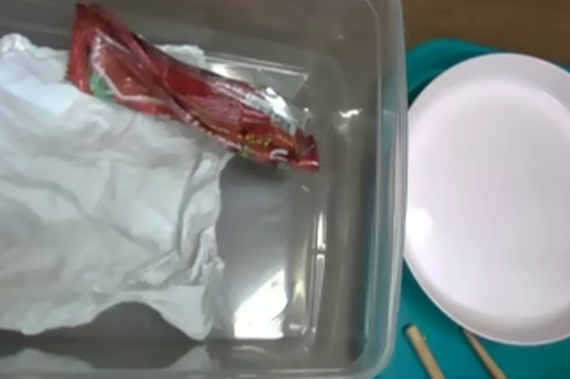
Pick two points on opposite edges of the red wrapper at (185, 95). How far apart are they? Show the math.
Actual size ≈ 13.2 cm
Opposite edges: (72, 40), (318, 160)
Size in the image = √((318 - 72)² + (160 - 40)²) = 274 px
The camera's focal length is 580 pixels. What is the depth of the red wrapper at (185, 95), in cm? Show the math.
Distance from the camera = focal length × actual size / size in the image = 580 × 13.2 / 274 = 27.9 cm
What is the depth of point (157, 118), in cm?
29.3
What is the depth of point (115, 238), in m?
0.28
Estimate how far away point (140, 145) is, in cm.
28.6
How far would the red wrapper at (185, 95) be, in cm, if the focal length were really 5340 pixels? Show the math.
Distance from the camera = focal length × actual size / size in the image = 5340 × 13.2 / 274 = 257.3 cm
